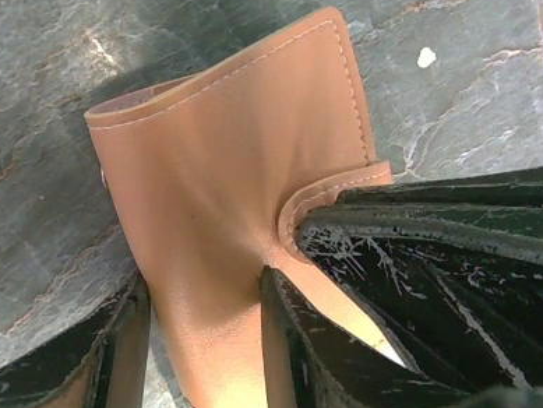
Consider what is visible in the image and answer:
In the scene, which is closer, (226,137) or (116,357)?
(116,357)

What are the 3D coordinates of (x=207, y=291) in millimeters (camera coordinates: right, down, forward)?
(-17, 22, 139)

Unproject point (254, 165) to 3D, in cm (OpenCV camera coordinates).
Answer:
(-0.4, -0.9, 13.6)

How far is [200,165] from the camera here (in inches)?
5.00

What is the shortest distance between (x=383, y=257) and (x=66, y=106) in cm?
8.2

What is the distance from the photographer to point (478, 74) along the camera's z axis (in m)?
0.195

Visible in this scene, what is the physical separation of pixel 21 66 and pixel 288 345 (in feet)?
0.280

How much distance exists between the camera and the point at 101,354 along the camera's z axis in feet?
0.290

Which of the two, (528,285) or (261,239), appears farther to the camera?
(261,239)

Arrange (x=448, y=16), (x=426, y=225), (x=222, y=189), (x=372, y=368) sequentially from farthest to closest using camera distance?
(x=448, y=16)
(x=222, y=189)
(x=426, y=225)
(x=372, y=368)

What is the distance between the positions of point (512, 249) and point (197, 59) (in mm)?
87

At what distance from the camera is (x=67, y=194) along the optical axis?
13.2 centimetres

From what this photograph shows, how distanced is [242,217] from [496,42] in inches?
4.58

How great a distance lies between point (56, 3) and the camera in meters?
0.120

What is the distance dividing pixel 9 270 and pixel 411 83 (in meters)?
0.132

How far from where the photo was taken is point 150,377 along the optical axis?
159mm

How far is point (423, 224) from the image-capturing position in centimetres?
11.3

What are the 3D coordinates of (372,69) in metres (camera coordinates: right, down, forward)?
(0.030, -0.041, 0.171)

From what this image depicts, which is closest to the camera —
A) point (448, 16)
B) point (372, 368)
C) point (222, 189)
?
point (372, 368)

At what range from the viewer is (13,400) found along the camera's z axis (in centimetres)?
6.2

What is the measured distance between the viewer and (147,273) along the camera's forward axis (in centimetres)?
13.5

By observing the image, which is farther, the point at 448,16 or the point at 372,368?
the point at 448,16

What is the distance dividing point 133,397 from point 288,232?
0.059 metres
